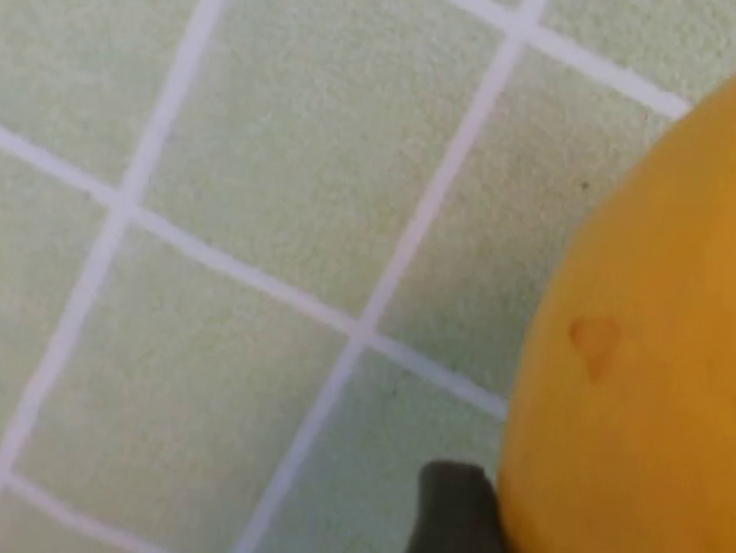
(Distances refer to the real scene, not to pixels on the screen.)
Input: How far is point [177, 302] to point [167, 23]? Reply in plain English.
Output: The segment joining point [177, 302] and point [167, 23] has a length of 39 millimetres.
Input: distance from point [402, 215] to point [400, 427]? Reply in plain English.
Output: Measured in 3D, the distance from point [402, 215] to point [400, 427] is 31 millimetres.
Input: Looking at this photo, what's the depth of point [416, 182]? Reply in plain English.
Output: In camera coordinates, point [416, 182] has a depth of 144 millimetres.
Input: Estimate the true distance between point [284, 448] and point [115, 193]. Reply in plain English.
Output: Between point [284, 448] and point [115, 193], the distance is 45 millimetres.
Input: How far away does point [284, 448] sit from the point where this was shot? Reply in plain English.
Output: From the lens, point [284, 448] is about 154 millimetres away.
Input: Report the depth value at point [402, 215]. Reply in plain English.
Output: Seen from the camera, point [402, 215] lies at a depth of 145 millimetres.
